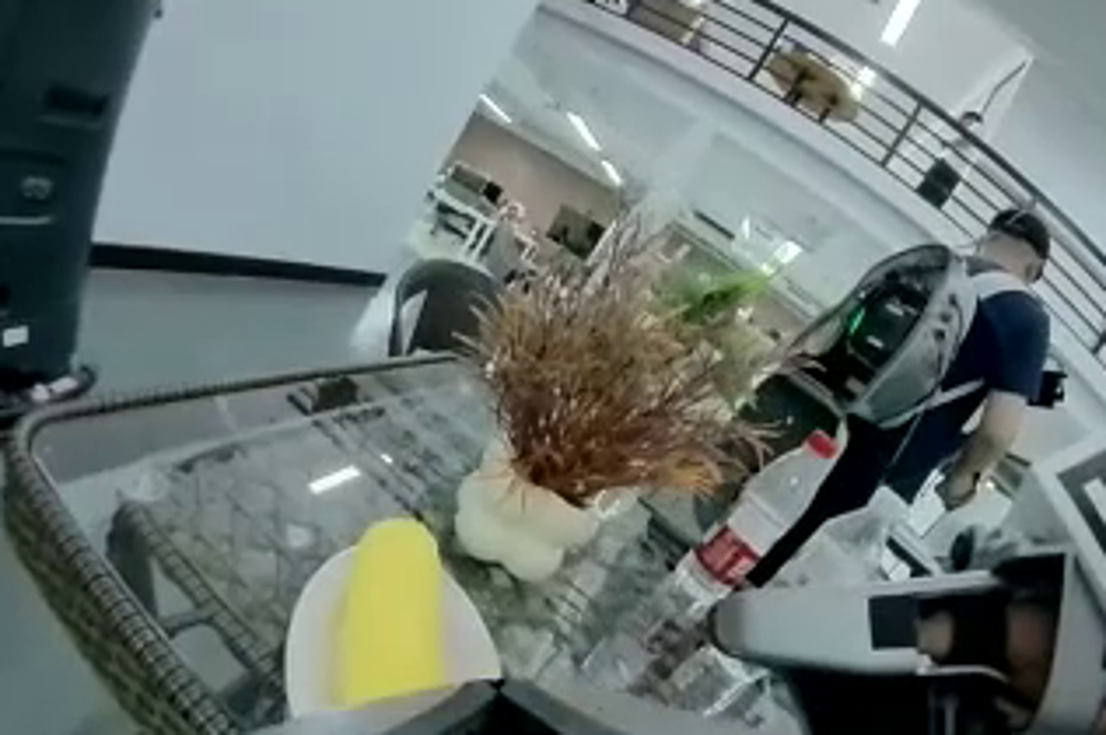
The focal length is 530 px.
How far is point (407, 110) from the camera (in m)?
2.498
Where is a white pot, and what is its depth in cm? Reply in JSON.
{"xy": [516, 526], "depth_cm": 38.7}
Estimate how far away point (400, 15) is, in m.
2.003
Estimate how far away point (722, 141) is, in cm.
405.5
